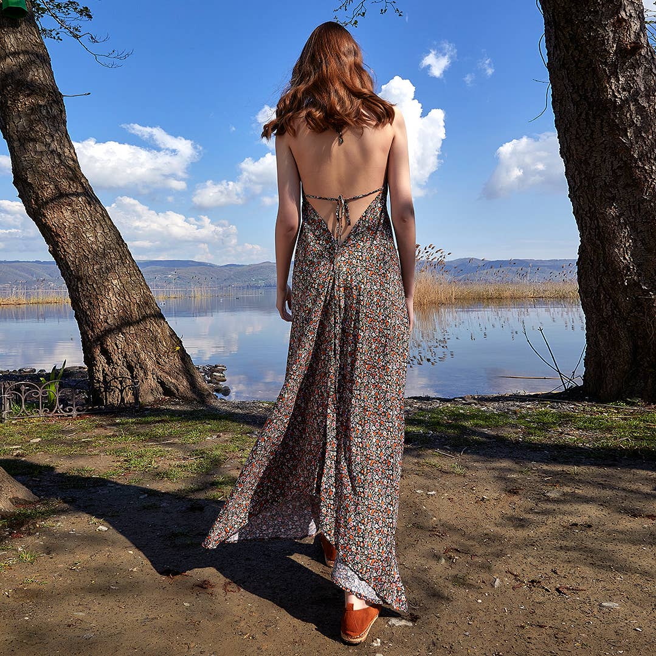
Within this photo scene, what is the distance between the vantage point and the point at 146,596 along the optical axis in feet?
7.34

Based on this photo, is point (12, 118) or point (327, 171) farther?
point (12, 118)

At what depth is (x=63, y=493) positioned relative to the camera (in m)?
3.35

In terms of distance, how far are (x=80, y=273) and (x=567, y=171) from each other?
15.4ft

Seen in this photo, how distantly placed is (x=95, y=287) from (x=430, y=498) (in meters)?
3.99

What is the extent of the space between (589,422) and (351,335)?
346 cm

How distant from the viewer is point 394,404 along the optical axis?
2201mm

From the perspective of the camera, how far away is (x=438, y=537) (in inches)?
110

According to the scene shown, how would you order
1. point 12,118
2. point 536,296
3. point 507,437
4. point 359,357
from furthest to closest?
point 536,296
point 12,118
point 507,437
point 359,357

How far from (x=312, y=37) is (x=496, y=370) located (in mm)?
7582

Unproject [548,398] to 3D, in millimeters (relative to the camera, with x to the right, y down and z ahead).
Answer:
(2275, 729, 6010)

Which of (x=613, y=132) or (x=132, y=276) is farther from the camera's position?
(x=132, y=276)

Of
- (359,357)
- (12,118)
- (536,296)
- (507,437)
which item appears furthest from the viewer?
(536,296)

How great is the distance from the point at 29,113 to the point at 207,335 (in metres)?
9.21

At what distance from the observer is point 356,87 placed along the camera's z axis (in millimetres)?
2213

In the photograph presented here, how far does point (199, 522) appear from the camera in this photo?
2.95m

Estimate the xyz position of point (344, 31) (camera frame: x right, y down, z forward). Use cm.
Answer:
(6, -116, 227)

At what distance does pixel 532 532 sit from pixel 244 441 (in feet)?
7.75

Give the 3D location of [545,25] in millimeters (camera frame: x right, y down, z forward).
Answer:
(1911, -2659, 5106)

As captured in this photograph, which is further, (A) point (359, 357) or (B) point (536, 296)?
(B) point (536, 296)

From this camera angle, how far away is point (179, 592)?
2.27 m

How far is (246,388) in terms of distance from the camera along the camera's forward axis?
8.05 meters

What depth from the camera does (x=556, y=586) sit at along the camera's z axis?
2.30 meters
